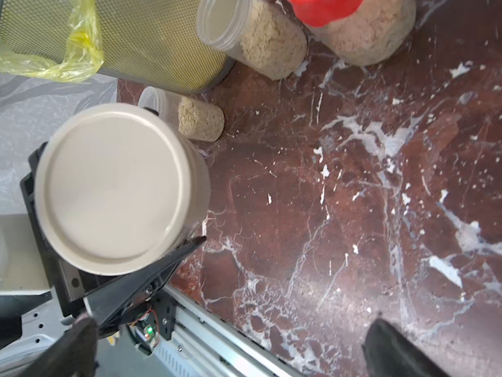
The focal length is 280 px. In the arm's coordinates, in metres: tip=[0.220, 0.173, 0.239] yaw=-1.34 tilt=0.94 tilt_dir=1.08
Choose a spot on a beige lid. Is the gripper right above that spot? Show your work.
Beige lid: pixel (116, 186)
Going straight down, the gripper lands at: (412, 249)
Gap right in the image ≈ -0.070 m
Gap up in the image ≈ 0.047 m
Image right, in the arm's axes = (cos(yaw), sin(yaw)) = (cos(-1.34), sin(-1.34)) = (0.229, -0.973)
Image up, in the arm's axes = (-sin(yaw), cos(yaw)) = (0.973, 0.229)
Move = gap right * image right + gap up * image up = -0.070 * (0.229, -0.973) + 0.047 * (0.973, 0.229) = (0.030, 0.079) m
Target = tip + move = (0.220, 0.173) + (0.030, 0.079) = (0.250, 0.252) m
Length of the move = sqrt(0.030^2 + 0.079^2) = 0.085 m
Lined up (within 0.02 m)? 0.085 >= 0.02, so no
